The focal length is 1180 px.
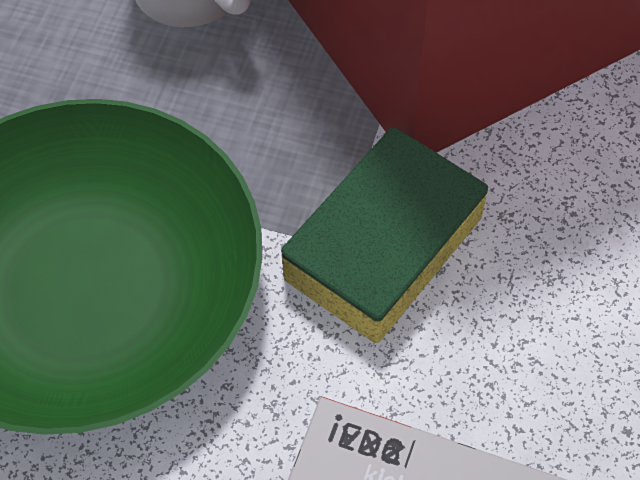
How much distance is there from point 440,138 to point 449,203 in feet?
0.188

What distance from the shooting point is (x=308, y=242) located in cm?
60.5

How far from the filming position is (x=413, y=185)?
0.621m

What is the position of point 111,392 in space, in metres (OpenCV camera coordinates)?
(-0.104, 0.076, 0.588)

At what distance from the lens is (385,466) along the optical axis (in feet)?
1.692

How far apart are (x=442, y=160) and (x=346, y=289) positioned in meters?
0.093

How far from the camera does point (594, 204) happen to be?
653 millimetres

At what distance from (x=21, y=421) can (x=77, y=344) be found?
0.198 feet

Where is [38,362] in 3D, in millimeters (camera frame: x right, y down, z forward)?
(-144, 63, 605)

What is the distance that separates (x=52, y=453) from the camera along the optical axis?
1.922 ft

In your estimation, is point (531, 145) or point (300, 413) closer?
point (300, 413)

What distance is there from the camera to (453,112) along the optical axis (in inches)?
25.31

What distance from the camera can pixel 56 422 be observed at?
0.564 meters

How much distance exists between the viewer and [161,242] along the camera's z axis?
0.639 meters

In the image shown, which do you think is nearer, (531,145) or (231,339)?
(231,339)

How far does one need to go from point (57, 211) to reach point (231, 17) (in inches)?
6.55

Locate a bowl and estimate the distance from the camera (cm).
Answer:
(115,262), 63.3 cm
